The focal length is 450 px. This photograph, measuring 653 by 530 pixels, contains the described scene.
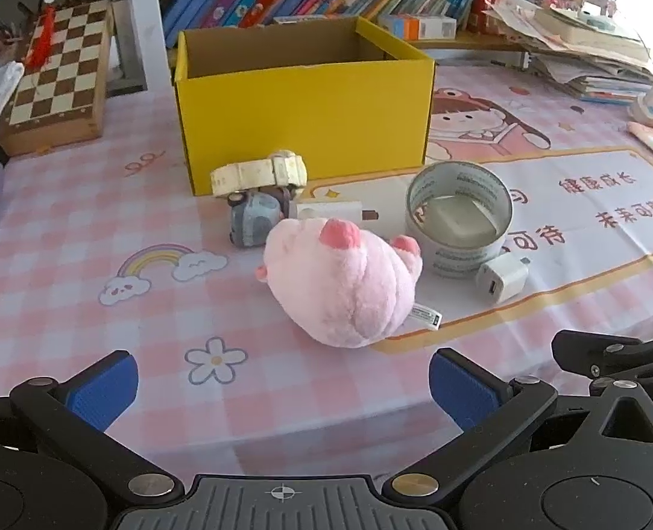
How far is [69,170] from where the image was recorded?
45.2 centimetres

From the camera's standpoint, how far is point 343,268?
0.773ft

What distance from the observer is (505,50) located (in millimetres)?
767

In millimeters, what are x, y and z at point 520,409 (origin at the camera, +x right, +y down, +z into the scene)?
(40, 30, 84)

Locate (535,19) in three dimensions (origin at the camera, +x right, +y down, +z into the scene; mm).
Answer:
(406, -453, 694)

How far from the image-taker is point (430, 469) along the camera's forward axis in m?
0.067

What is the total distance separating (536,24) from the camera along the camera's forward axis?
0.674 meters

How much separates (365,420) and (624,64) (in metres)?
0.746

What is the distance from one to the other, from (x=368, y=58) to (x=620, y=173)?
0.357 meters

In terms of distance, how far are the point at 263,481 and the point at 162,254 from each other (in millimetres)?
316

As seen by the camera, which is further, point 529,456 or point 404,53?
point 404,53

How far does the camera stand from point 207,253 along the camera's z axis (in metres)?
0.353

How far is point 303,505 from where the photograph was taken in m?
0.058

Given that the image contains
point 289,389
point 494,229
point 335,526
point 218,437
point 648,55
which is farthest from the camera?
point 648,55

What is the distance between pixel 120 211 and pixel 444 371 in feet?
1.183

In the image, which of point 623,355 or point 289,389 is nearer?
point 623,355

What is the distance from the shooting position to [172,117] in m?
0.549
